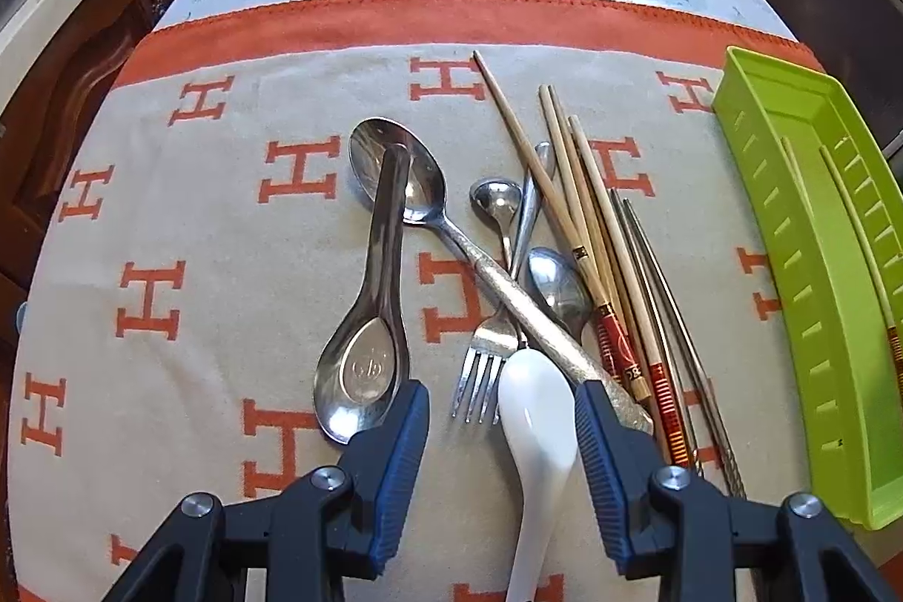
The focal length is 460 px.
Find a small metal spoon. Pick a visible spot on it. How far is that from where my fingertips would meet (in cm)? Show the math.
Where the fingertips would meet: at (503, 385), depth: about 13.1 cm
Small metal spoon: at (558, 288), depth: about 21.1 cm
Forward = object depth - fingertip depth = 21.1 - 13.1 = 8.0 cm
Right of the fingertips: about 2.6 cm
Down from the fingertips: about -2.5 cm
Total distance = sqrt(forward^2 + right^2 + down^2) = sqrt(8.0^2 + 2.6^2 + (-2.5)^2) = 8.8 cm
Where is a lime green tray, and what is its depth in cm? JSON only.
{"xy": [776, 110], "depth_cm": 29.9}
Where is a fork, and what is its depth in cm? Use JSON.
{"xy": [497, 338], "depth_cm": 20.1}
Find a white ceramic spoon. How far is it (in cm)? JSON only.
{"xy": [534, 391], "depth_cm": 17.2}
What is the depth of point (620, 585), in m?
0.156
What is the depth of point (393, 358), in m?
0.192
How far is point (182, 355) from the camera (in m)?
0.179
